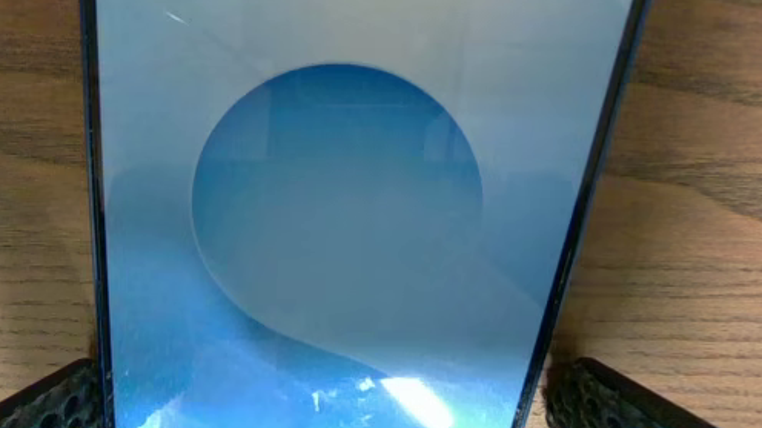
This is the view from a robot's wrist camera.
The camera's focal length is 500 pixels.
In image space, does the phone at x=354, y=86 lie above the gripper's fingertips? Yes
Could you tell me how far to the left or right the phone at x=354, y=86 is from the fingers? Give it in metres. Right by 0.004m
